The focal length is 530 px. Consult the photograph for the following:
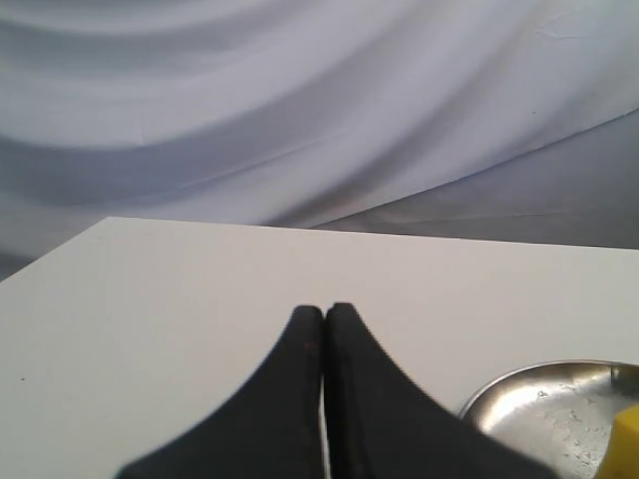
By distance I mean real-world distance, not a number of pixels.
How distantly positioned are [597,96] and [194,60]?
77.1 centimetres

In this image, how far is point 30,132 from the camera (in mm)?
1012

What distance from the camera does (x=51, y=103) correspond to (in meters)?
0.999

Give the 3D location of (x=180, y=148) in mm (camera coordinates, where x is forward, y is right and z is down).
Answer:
(1056, -277, -182)

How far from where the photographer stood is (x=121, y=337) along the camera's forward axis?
0.509 meters

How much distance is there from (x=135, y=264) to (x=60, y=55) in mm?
549

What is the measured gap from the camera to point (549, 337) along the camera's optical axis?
0.476 m

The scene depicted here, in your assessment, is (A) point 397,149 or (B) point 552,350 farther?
(A) point 397,149

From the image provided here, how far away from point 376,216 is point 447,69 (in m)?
0.336

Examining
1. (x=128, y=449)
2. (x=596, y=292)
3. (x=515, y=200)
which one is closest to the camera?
(x=128, y=449)

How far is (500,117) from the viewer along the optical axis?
1.046 metres

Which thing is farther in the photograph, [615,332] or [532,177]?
[532,177]

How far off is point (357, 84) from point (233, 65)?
239 millimetres

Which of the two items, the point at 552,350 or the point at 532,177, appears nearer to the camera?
the point at 552,350

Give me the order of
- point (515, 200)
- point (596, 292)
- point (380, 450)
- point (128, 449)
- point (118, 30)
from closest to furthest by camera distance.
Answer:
point (380, 450) → point (128, 449) → point (596, 292) → point (118, 30) → point (515, 200)

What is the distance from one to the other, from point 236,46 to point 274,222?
367 mm

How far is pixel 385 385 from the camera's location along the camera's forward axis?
0.272 ft

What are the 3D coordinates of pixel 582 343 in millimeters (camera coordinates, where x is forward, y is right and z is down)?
(467, 227, 90)

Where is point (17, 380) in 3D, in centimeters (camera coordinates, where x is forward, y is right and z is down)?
(45.7, -25.4, 11.8)

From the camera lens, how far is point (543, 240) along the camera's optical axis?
3.830ft

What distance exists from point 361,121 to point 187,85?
0.343m

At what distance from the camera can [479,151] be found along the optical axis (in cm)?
108.0

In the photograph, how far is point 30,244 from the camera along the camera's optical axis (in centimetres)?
112.0
